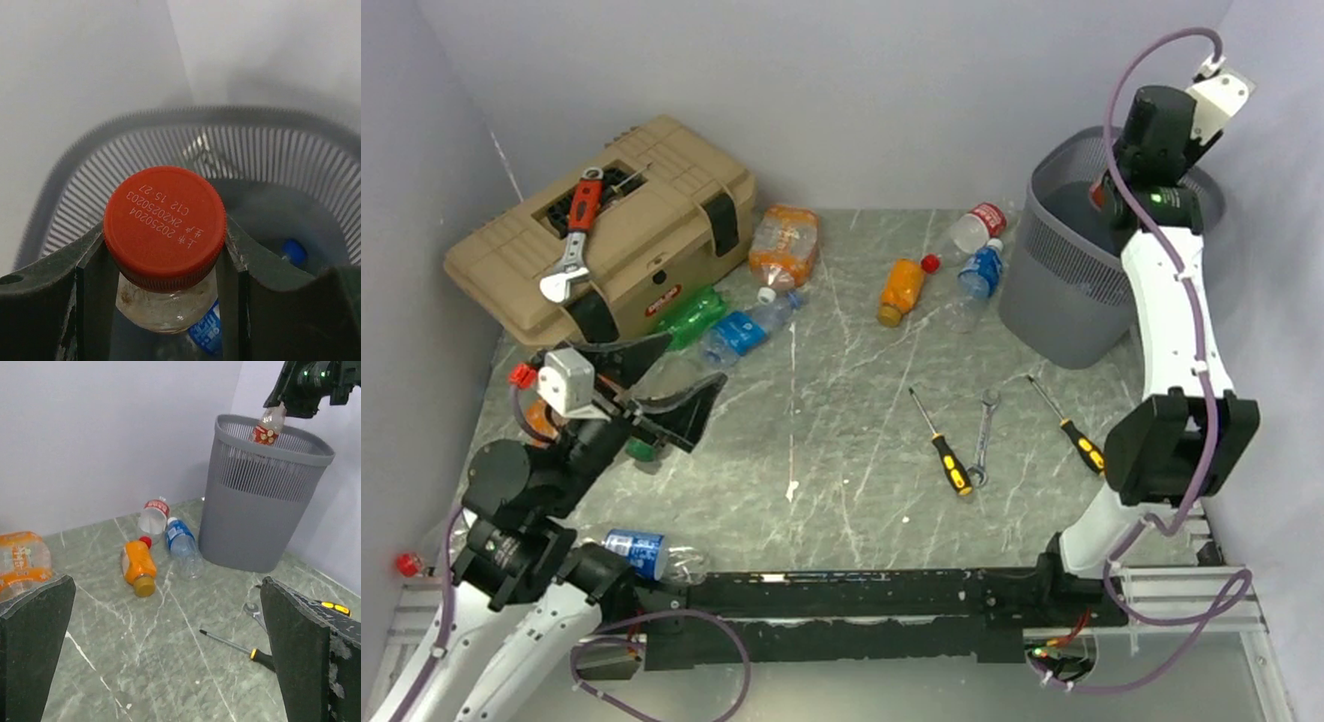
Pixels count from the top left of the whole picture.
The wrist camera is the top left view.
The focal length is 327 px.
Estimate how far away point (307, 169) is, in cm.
27.3
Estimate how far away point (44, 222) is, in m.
0.24
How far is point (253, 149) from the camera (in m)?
0.28
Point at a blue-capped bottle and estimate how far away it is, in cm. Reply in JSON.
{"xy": [292, 252], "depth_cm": 40.1}
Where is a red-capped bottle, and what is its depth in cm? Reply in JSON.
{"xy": [165, 221], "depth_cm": 10.3}
